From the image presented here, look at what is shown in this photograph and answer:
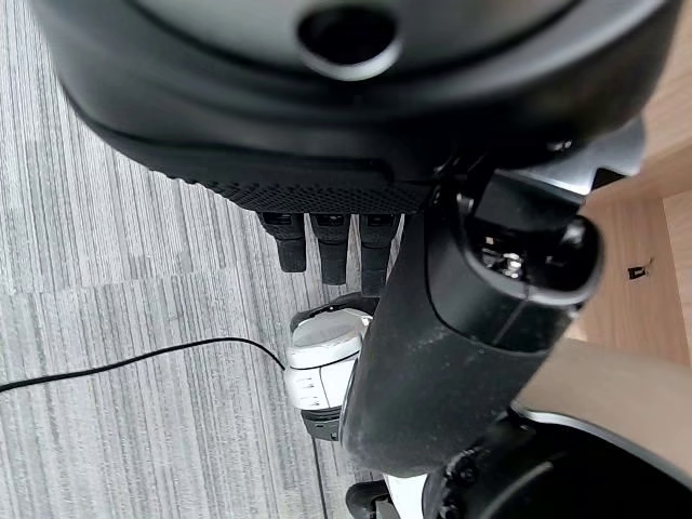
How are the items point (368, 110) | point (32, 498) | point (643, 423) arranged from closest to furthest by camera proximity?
point (368, 110) → point (643, 423) → point (32, 498)

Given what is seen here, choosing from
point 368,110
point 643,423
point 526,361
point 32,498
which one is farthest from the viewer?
point 32,498

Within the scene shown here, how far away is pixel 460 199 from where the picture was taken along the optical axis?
0.068 meters

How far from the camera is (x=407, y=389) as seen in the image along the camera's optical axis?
0.313 ft

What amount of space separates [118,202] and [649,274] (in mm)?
934

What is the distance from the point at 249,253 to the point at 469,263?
2.022ft

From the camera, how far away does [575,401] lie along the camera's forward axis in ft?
0.434

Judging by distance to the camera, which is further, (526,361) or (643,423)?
(643,423)

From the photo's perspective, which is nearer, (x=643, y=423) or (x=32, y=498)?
(x=643, y=423)

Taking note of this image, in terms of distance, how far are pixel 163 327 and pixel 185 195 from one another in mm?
248

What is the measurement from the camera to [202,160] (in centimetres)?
6.0

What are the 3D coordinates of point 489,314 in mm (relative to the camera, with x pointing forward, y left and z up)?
(68, -27, -9)

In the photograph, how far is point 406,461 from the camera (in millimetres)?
121

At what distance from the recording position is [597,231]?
0.065m

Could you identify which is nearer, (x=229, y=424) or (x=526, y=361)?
(x=526, y=361)

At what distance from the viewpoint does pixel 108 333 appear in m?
0.585

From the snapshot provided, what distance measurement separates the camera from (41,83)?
22.87 inches

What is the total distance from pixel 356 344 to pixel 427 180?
283mm

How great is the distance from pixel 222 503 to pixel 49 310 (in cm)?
46.2

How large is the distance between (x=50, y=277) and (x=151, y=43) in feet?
2.452

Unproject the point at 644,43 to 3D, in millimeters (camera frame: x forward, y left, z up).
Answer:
(41, -36, 29)

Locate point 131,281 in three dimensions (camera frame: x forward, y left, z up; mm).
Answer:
(596, 418, -17)

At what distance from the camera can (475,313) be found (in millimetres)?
70
